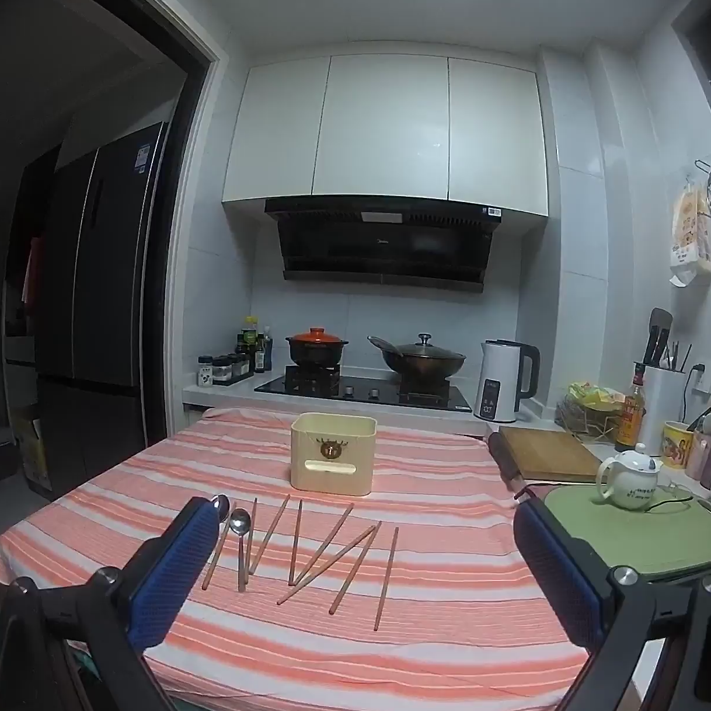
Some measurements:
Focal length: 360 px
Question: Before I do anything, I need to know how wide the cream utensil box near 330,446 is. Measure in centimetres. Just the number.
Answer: 15.9

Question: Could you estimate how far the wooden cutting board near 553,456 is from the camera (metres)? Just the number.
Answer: 0.712

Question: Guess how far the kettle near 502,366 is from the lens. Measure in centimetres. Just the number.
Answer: 102.1

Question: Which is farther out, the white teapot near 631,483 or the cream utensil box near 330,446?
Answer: cream utensil box

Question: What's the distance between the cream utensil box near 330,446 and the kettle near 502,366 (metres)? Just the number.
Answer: 0.624

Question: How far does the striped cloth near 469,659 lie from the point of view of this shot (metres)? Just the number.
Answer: 0.298

